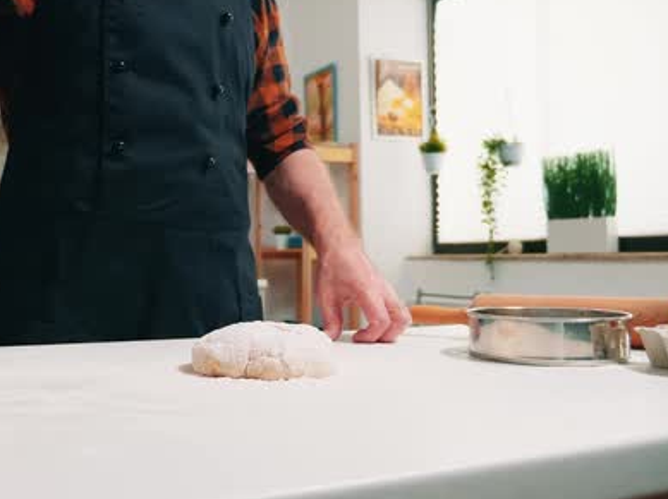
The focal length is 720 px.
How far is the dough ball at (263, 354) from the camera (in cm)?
65.1
